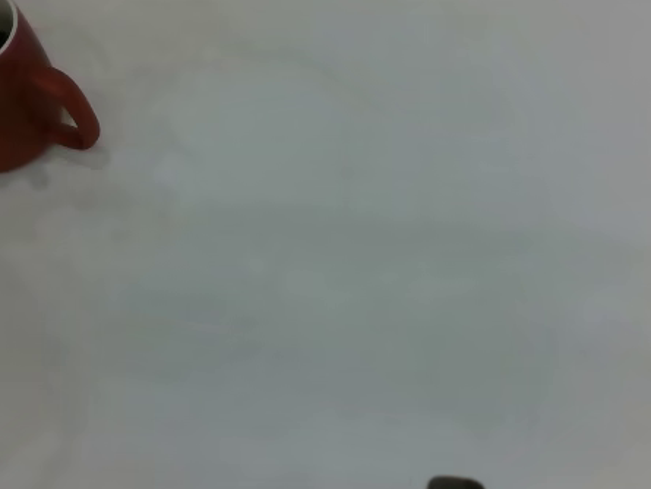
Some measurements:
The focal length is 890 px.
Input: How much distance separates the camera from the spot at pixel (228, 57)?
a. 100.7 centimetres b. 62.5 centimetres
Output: b.
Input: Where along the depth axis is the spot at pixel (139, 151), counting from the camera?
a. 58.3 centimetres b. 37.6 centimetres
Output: a.
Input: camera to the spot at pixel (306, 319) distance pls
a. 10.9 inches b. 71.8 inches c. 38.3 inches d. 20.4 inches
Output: d.
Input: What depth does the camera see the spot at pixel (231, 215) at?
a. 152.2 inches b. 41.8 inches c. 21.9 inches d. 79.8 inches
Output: c.
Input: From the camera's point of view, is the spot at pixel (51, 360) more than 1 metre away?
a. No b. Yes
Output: a.
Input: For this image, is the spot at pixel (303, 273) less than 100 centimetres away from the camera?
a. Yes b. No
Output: a.
